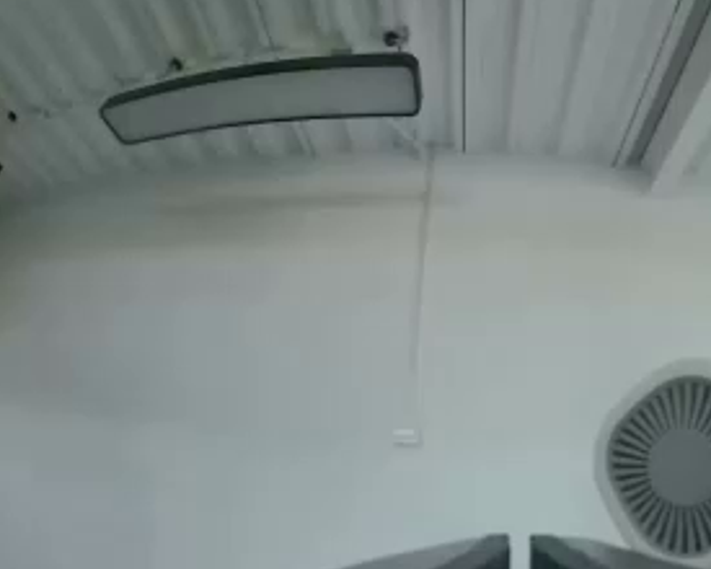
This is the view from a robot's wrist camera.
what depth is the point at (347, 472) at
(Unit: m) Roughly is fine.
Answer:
1.20 metres.
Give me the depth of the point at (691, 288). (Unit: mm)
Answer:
1131 millimetres.
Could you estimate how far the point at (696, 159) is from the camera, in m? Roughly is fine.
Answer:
1.34 metres.
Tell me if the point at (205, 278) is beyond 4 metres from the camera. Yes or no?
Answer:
No.
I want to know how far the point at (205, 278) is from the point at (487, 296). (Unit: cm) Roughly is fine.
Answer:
116 centimetres.
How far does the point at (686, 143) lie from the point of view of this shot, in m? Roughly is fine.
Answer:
1.15 metres.
